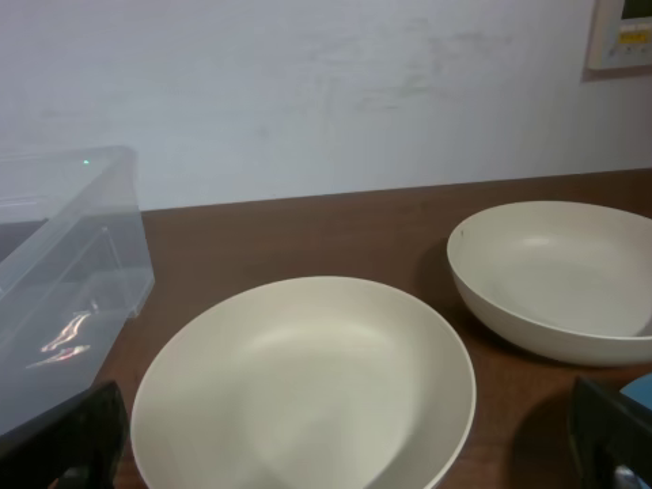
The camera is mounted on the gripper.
Because of the white bowl located at column 595, row 287, which side of the frame is the risky lane, left or right?
right

In a left-right mirrored copy of this photo, which side shows the white bowl located at column 595, row 287, left or right?
left

